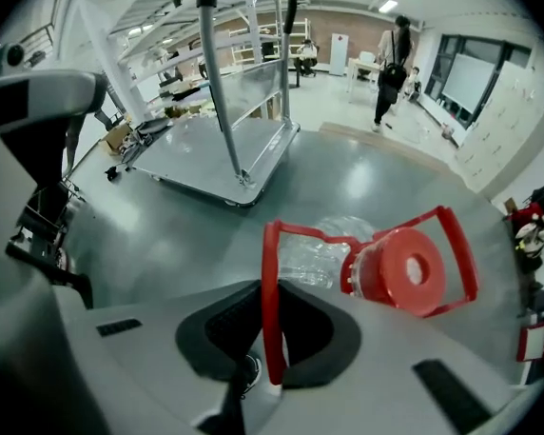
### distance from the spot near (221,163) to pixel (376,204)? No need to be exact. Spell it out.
eighty-one centimetres

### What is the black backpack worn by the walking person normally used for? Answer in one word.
Carrying

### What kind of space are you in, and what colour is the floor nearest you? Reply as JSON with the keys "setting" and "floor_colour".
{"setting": "indoor workshop or lab", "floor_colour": "grey"}

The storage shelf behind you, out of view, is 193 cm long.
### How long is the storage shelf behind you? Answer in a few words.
193 cm

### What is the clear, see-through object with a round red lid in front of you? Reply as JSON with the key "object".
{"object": "clear plastic container"}

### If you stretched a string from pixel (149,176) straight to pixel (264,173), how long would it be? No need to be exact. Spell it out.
one hundred twelve centimetres

